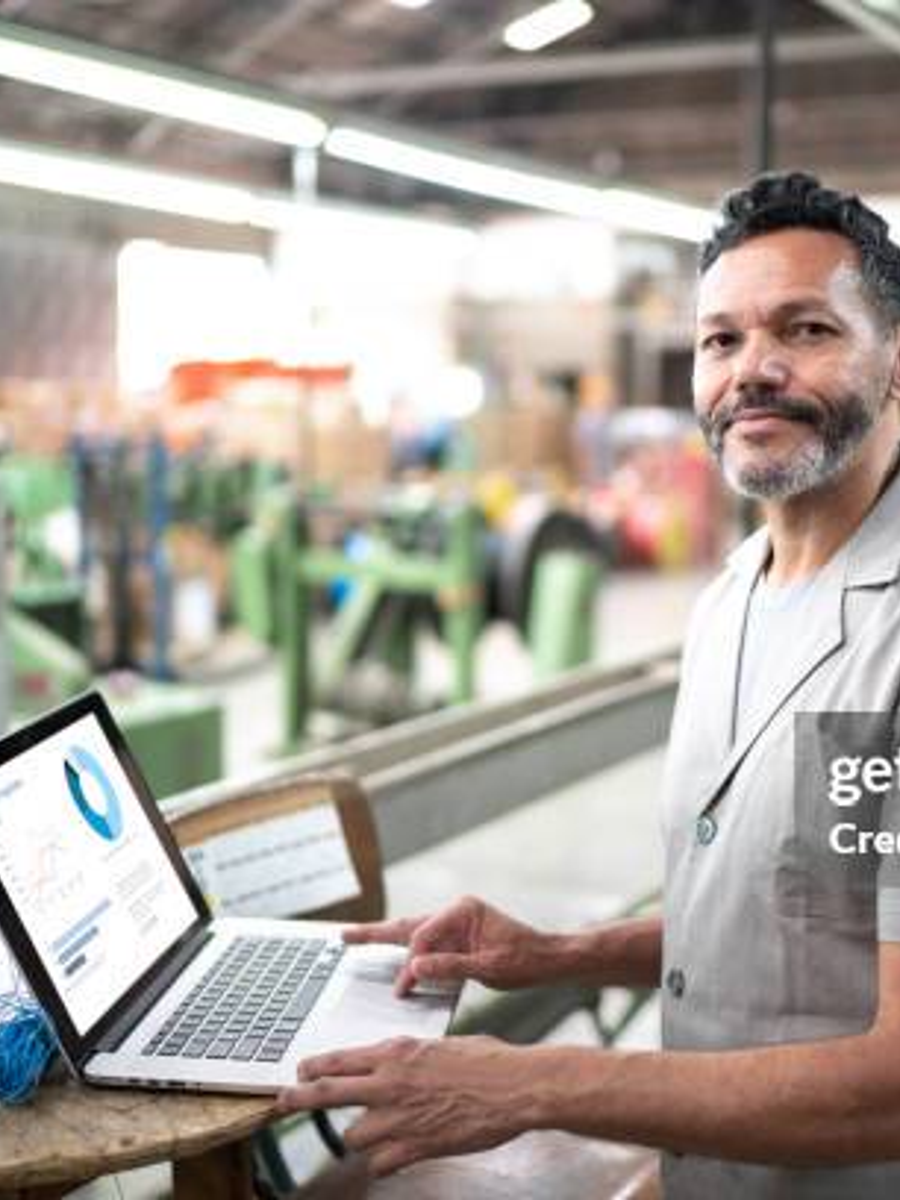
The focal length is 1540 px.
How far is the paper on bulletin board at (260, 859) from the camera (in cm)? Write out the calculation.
Endpoints: (201, 889), (349, 844)
True span ≈ 23.0 cm
Span in the image = sqrt((349 - 201)^2 + (889 - 844)^2) = 155 px
Depth = focal length * true span / span in the image = 1540 * 23.0 / 155 = 228.5 cm
